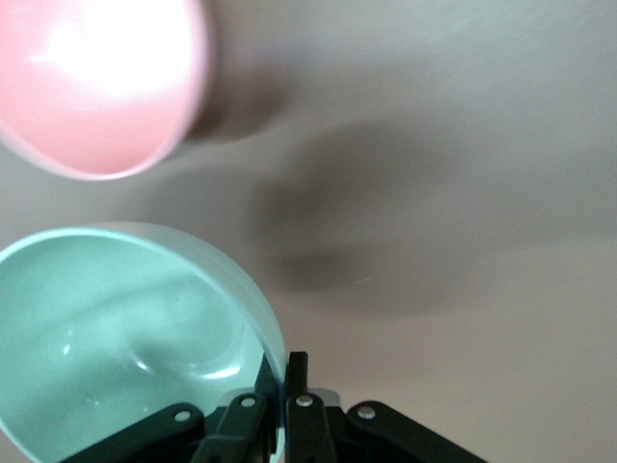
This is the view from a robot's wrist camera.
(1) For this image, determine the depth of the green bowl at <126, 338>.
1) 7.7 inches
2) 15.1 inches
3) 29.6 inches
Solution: 1
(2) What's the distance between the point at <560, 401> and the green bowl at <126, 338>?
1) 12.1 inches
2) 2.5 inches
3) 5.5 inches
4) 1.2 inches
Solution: 1
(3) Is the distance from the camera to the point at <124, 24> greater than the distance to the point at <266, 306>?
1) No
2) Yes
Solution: 2
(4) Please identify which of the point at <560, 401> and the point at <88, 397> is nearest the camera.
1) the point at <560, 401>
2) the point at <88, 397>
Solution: 2
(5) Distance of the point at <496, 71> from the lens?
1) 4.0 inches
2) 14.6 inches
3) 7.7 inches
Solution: 3
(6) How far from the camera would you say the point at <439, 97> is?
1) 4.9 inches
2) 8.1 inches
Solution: 2
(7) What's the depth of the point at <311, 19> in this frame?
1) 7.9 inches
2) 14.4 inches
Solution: 1
